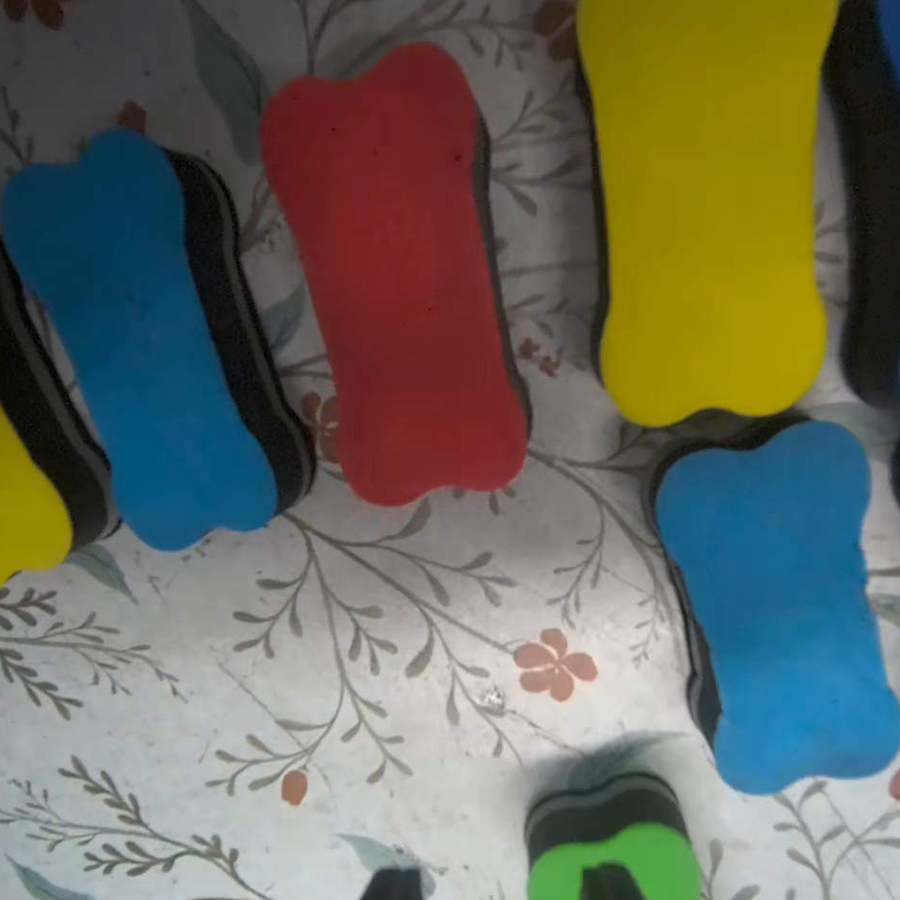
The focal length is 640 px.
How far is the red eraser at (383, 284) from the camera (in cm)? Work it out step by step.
True size ~ 3.2 cm
Opposite edges: (312, 302), (492, 257)
Apparent size = sqrt((492 - 312)**2 + (302 - 257)**2) = 186 px
Depth = focal length * true size / apparent size = 640 * 3.2 / 186 = 11.0 cm
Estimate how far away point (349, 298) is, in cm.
11.3
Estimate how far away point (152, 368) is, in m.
0.12
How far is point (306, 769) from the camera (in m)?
0.17
